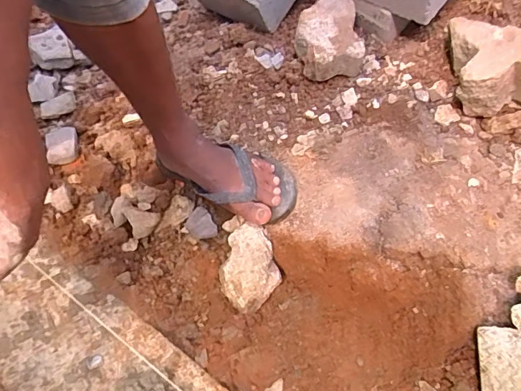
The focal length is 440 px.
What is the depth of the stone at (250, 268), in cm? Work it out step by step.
Edges: (245, 223), (245, 313)
Real span ~ 13.5 cm
Span in pixels = 313 - 223 = 90 px
Distance = focal length * real span / span in pixels = 440 * 13.5 / 90 = 66.0 cm
